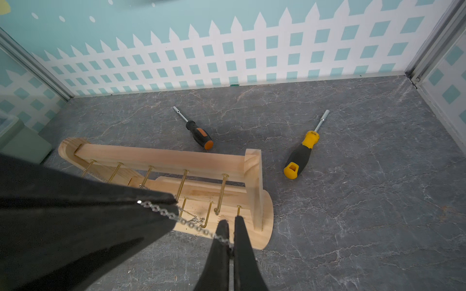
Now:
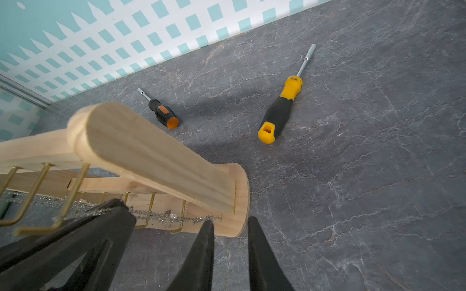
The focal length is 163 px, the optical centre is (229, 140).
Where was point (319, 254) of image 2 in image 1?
[327, 271]
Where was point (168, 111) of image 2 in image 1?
[206, 134]
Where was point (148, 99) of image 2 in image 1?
[184, 118]
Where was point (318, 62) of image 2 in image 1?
[330, 123]
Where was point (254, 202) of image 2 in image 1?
[277, 223]
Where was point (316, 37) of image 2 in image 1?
[329, 104]
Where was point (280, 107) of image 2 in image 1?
[302, 152]
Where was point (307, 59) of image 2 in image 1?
[323, 120]
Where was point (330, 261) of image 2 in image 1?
[335, 277]
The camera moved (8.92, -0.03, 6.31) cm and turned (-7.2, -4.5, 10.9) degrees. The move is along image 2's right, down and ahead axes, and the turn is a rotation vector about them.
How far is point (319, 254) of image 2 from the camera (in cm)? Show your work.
Same point in image 1: (327, 271)
Lens distortion: small, but non-square pixels can throw off triangulation
Estimated depth ~ 17.5 cm
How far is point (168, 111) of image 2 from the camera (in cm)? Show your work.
Same point in image 1: (206, 134)
Lens distortion: small
Corrected for the turn = (206, 134) rotated by (7.2, 4.5, -10.9) degrees = (216, 117)
Shift in x = 216 - 168 = 48 px
Pixels from centre = 216 - 229 = -13 px
Depth = (focal length * move right - pixels from centre * move ahead) / shift = (163 * 8.92 - (-13) * 6.31) / 48 = (1453.96 - (-82.03)) / 48 = 1535.99 / 48 = 32.0 cm
